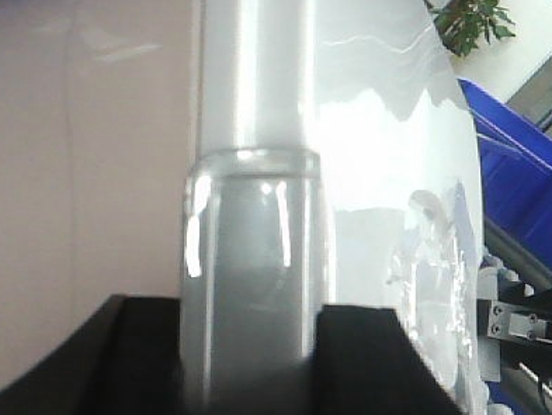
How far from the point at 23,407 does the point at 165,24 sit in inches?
3.05

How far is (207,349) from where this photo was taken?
0.322 feet

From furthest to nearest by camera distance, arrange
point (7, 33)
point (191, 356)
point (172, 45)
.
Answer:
point (7, 33)
point (172, 45)
point (191, 356)

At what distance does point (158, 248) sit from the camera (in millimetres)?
132

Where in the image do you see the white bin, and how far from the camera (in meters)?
[16, 179], 0.155 meters

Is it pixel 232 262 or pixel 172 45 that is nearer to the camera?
pixel 232 262

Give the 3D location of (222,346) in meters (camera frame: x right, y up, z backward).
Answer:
(-0.008, -0.020, -0.099)

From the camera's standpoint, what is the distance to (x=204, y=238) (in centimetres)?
10.0

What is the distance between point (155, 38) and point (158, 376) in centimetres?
6.7

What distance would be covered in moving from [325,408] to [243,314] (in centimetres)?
1.7

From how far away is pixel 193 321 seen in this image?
3.89 inches

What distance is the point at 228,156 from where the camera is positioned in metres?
0.109

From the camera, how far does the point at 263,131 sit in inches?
4.49

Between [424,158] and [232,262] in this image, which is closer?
[232,262]

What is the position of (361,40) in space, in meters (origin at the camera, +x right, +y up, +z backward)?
(0.018, 0.036, -0.154)

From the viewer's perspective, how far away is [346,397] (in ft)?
0.288

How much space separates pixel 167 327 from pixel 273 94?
42 millimetres

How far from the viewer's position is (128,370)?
3.62 inches
